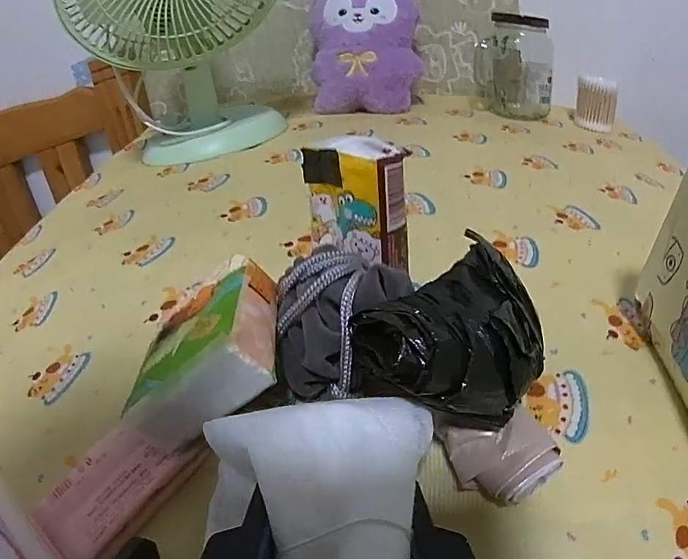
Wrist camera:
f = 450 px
(1) How far is the folded white foam sheet seen at (333,502) from me, looking through this camera?
Solution: 8.9 centimeters
(2) Looking at this photo, what's the depth of the black plastic bag seen at (450,341)?
Solution: 12.2 centimeters
(3) Checking: how far is the green tissue pack seen at (209,349) from my camera right now?
Solution: 12.8 centimeters
